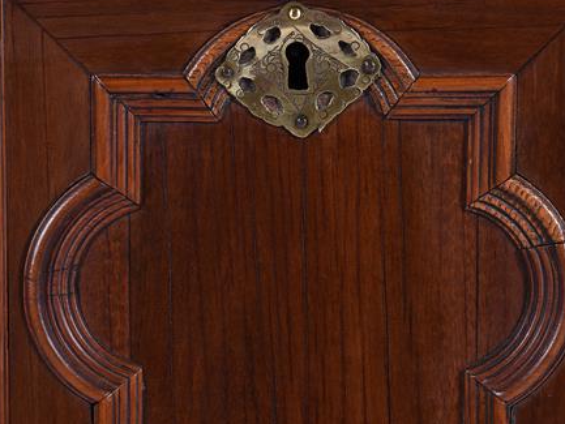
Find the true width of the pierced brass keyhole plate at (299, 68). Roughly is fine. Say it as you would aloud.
Sixty-five millimetres.

